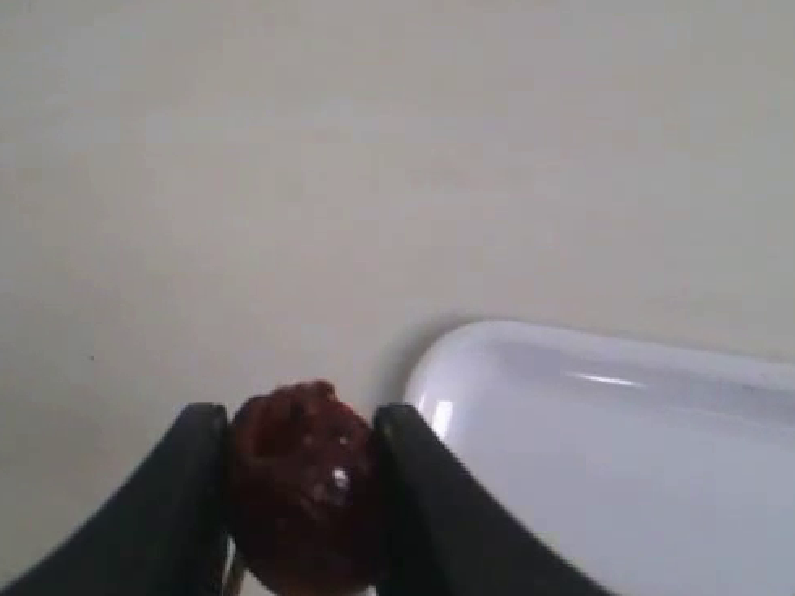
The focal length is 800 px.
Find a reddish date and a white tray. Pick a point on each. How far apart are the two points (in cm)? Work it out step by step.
Reddish date: pixel (306, 502), depth: about 10.0 cm
White tray: pixel (659, 465), depth: about 21.9 cm
Offset in the image plane: about 10.1 cm
Depth offset = 21.9 - 10.0 = 11.9 cm
Total distance = sqrt(offset in the image plane^2 + depth offset^2) = sqrt(10.1^2 + 11.9^2) = 15.6 cm
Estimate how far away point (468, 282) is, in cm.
26.8
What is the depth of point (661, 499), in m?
0.216
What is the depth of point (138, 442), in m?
0.346
